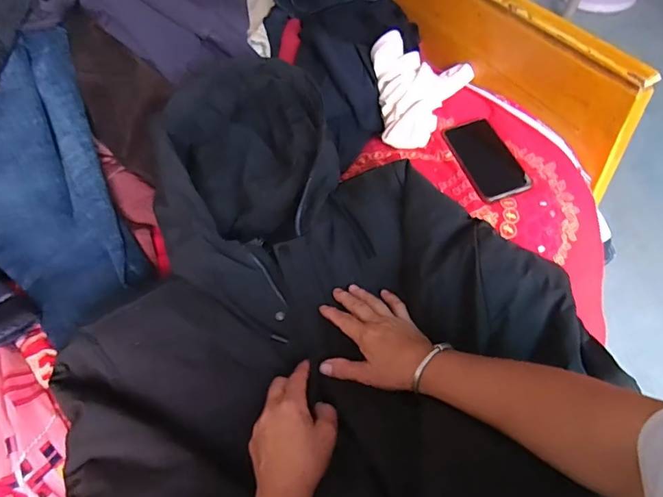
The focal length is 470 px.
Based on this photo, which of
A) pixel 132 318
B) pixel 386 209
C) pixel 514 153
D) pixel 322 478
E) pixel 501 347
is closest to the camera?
pixel 322 478

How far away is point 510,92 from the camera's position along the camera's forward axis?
0.725m

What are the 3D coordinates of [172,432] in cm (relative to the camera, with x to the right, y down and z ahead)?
(-15.2, 17.8, 47.1)

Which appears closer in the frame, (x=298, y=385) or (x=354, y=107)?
(x=298, y=385)

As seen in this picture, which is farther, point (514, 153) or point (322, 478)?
point (514, 153)

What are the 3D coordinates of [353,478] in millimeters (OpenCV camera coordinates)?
(20, 200, 409)

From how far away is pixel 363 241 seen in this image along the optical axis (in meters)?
0.596

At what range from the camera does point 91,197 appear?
683mm

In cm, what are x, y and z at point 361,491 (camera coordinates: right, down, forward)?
(2.6, 20.4, 39.5)

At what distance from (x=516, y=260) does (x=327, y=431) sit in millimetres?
268

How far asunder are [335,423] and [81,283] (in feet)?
1.367

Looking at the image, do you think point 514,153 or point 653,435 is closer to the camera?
point 653,435

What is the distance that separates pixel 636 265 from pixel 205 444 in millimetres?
1455

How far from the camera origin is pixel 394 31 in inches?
30.01

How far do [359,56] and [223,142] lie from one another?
0.934 feet

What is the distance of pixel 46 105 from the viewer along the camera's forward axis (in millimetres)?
684

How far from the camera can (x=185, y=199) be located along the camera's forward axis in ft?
1.945

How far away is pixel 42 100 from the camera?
68.1cm

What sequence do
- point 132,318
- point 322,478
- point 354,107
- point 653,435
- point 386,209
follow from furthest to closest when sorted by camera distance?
1. point 354,107
2. point 386,209
3. point 132,318
4. point 322,478
5. point 653,435

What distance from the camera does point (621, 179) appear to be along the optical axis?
149.3 centimetres

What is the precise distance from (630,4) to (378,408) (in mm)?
2093

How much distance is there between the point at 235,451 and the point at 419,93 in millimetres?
567

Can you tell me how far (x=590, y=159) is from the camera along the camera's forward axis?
24.86 inches
